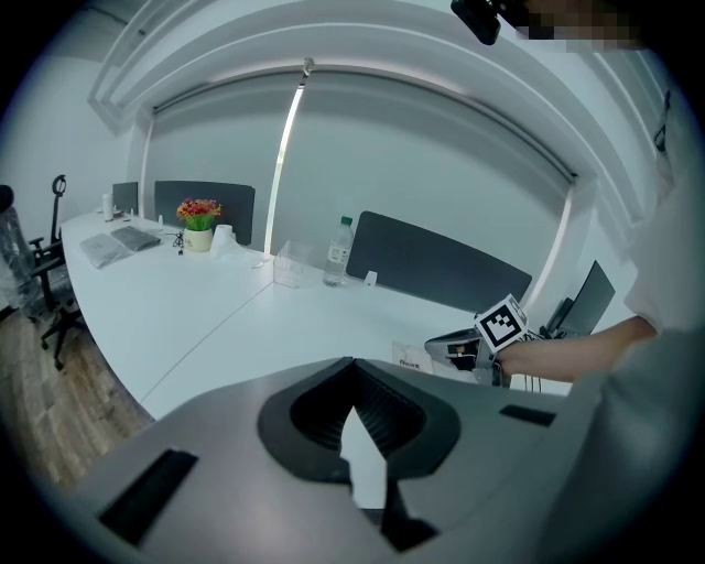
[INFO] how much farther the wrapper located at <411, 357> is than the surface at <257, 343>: 6.7 cm.
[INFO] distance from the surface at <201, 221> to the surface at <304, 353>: 60.4 cm.
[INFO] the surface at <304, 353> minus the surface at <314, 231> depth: -58.7 cm.
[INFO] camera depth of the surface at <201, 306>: 28.6 cm.
